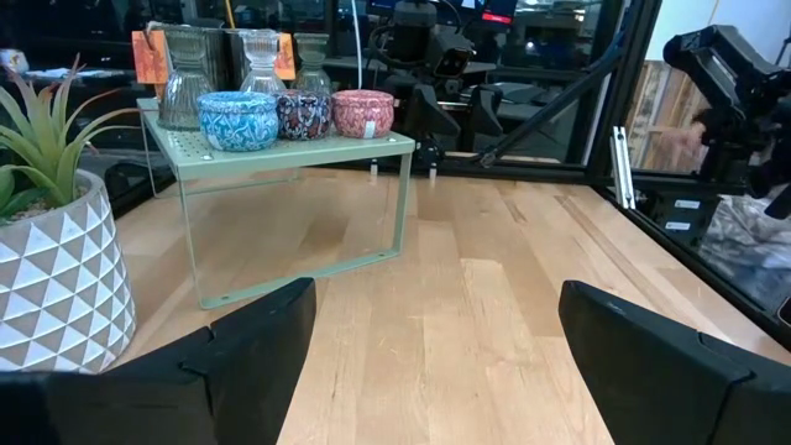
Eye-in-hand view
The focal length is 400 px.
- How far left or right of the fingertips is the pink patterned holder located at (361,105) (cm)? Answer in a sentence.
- The sideways correction needed to align the end effector with the pink patterned holder located at (361,105) is 4.7 cm to the left.
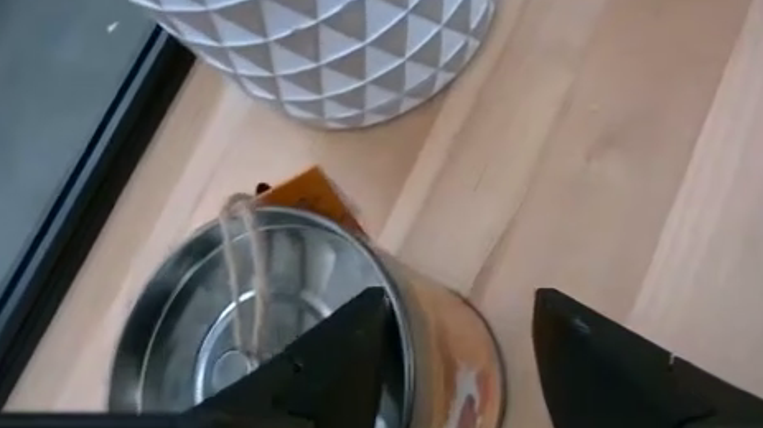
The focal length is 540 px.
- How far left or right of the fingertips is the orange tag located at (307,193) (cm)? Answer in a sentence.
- The sideways correction needed to align the end effector with the orange tag located at (307,193) is 3.2 cm to the left.
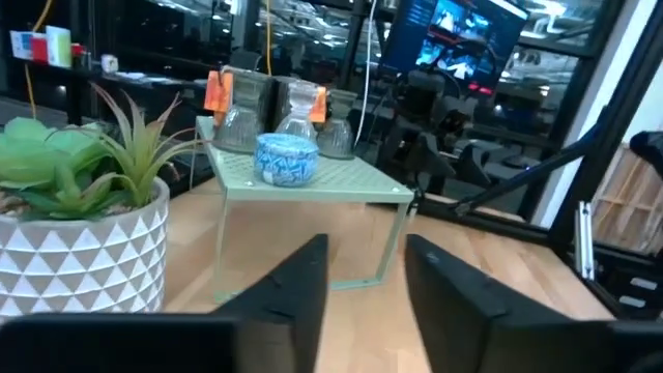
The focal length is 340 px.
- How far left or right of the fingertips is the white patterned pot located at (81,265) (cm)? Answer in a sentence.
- The sideways correction needed to align the end effector with the white patterned pot located at (81,265) is 18.5 cm to the left.
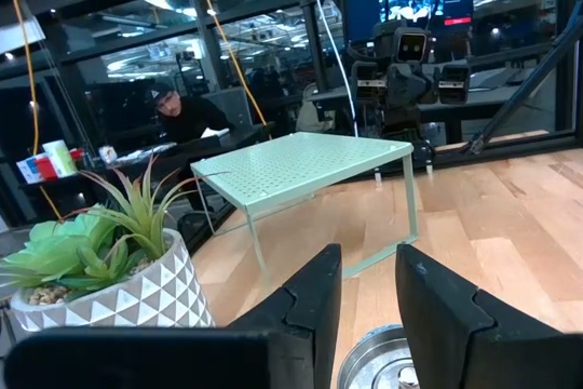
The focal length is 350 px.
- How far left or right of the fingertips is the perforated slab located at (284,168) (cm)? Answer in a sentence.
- The sideways correction needed to align the end effector with the perforated slab located at (284,168) is 7.5 cm to the left.
